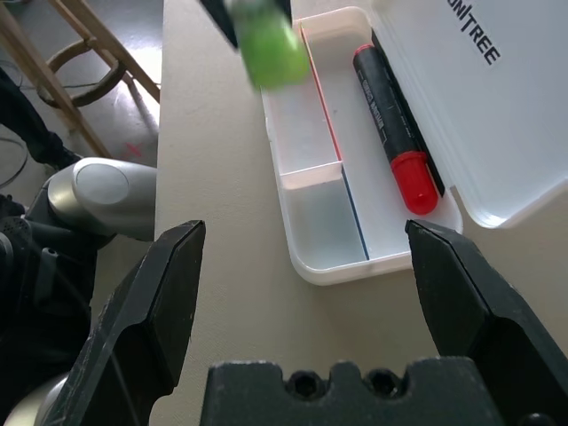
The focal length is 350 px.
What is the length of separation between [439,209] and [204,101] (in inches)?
7.23

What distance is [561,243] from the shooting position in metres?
0.169

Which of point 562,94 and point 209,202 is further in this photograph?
point 209,202

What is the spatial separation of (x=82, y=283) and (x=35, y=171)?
121.4 cm

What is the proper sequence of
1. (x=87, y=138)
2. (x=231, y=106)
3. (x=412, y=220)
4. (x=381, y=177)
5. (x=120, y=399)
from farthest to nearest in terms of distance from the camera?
(x=87, y=138)
(x=231, y=106)
(x=381, y=177)
(x=412, y=220)
(x=120, y=399)

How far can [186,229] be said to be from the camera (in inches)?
4.36

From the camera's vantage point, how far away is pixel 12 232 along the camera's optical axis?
31.7 centimetres

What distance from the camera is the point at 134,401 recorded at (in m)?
0.076

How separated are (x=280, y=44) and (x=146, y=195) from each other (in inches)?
12.74

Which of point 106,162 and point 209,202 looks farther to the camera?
point 106,162

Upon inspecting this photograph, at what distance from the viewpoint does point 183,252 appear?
10.1cm

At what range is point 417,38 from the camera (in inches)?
8.15

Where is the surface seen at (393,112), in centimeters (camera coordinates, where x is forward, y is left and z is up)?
(20.3, -6.8, 6.0)

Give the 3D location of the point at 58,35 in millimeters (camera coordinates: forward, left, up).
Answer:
(1645, 1044, 856)

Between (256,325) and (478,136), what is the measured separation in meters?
0.142

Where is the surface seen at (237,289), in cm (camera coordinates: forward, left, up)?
(19.0, 2.2, -4.1)

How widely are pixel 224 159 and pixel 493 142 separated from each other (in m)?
0.155

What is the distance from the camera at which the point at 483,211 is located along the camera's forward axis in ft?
0.511

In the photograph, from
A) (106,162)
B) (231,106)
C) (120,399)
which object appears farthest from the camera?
(106,162)

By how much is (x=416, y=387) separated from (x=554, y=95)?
5.03 inches

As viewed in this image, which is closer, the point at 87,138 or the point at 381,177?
the point at 381,177

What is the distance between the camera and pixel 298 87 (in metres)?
0.250

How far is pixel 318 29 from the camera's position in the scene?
0.263m
